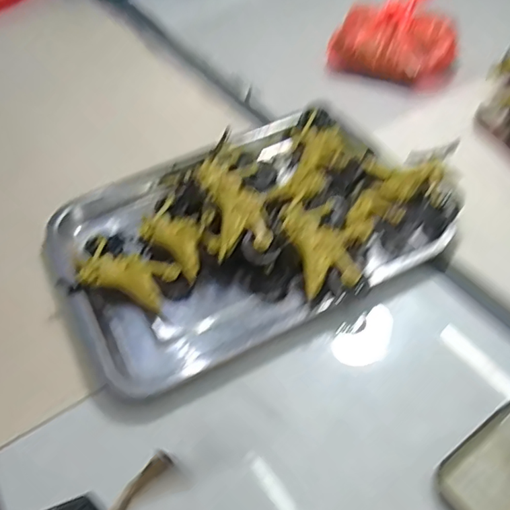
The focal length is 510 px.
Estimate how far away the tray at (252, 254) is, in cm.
50.2
